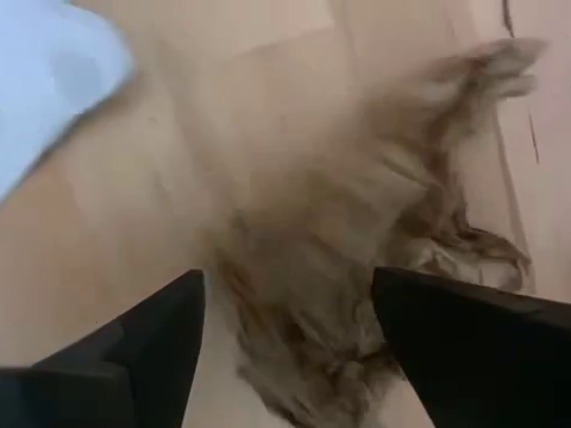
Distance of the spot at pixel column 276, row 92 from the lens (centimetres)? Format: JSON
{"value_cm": 11.5}
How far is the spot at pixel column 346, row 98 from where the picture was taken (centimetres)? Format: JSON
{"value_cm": 12.0}
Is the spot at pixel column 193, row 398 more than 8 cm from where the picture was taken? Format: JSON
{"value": true}
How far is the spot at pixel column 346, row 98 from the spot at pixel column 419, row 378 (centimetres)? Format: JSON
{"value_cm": 8.0}
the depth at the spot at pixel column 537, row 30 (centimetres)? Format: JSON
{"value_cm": 13.1}
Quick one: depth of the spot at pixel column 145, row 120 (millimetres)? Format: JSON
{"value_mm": 108}
